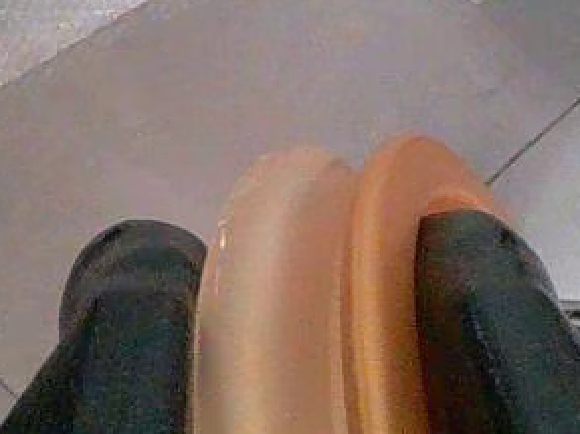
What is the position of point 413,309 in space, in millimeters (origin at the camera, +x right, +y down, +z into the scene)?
(12, 9, 81)

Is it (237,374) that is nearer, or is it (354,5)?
(237,374)

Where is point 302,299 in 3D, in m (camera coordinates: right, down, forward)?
(0.001, 0.008, 0.079)

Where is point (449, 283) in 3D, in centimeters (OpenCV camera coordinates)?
(1.5, 0.6, 7.6)

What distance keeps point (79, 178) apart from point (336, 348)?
575mm

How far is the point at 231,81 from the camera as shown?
2.024 feet

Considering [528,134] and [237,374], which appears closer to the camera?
[237,374]

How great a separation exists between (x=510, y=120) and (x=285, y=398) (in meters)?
0.579

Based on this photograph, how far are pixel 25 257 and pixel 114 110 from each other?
0.137m

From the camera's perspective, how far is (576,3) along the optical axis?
2.000ft

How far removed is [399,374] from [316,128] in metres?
0.554

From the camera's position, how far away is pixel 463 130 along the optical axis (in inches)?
24.43

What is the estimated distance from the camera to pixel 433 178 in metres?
0.103

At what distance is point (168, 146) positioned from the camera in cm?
62.3

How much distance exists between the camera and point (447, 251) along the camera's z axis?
8.0 centimetres

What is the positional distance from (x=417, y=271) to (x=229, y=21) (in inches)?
21.72

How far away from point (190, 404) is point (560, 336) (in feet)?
0.101

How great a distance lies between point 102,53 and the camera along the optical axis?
0.611 meters

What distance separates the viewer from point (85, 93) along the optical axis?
24.22 inches

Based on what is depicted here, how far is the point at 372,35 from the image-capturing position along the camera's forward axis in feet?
2.014

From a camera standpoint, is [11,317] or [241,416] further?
[11,317]
